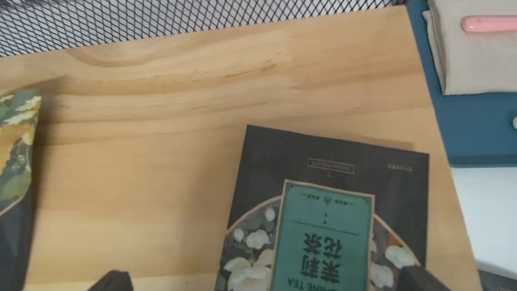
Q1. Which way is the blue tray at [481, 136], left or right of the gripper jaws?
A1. Right

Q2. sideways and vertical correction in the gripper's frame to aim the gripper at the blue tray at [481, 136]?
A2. Right: 25.1 cm, then down: 6.5 cm

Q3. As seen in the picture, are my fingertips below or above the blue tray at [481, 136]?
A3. Below

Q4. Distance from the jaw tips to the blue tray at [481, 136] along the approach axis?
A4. 19.7 cm

